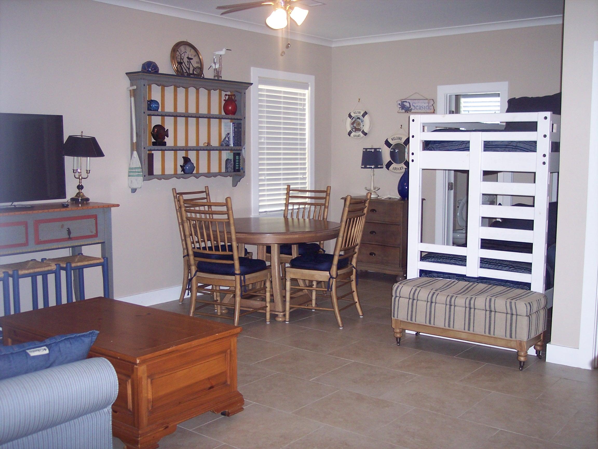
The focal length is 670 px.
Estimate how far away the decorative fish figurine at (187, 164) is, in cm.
640.6
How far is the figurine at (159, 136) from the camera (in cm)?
602.0
